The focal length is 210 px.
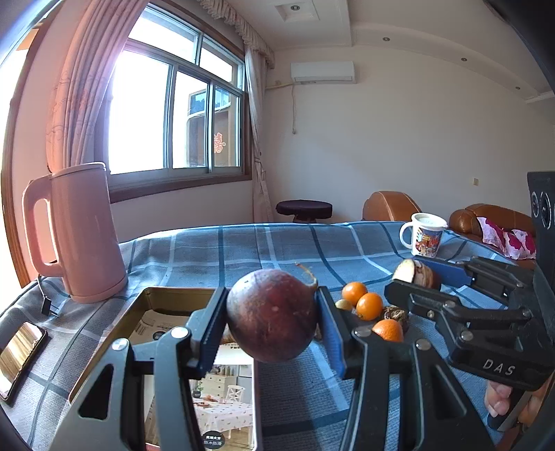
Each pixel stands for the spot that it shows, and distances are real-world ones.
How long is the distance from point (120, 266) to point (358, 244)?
51.2cm

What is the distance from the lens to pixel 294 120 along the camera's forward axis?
92.10 inches

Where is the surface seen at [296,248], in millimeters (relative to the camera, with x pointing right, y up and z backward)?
(53, -23, -446)

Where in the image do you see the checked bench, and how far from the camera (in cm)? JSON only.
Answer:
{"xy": [277, 250], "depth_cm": 43.8}

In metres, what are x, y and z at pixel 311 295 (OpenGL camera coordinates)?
(0.021, -0.030, -0.105)

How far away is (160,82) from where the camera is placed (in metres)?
1.067

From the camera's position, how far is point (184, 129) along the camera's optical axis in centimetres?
146.3

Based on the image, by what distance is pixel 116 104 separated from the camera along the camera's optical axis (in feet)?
2.656

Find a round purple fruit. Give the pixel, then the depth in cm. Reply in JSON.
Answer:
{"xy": [272, 314], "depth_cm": 8.8}

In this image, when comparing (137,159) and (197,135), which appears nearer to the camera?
(137,159)

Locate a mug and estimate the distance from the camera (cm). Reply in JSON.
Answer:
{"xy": [425, 234], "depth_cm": 40.3}

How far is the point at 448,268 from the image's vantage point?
122 millimetres

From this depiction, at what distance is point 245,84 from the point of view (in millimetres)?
2001

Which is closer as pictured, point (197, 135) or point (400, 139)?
point (197, 135)

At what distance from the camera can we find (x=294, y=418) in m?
0.128

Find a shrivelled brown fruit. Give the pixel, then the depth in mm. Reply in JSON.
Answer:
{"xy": [395, 314], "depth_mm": 219}

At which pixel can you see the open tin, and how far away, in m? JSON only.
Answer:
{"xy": [166, 305], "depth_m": 0.253}

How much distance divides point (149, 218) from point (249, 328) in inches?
51.94

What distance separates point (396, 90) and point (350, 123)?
823mm

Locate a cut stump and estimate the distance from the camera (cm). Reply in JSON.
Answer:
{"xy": [414, 272], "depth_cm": 11.8}

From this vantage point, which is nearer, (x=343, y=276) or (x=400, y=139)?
(x=343, y=276)

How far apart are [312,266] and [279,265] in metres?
0.063

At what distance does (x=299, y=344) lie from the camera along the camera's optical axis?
8.9cm
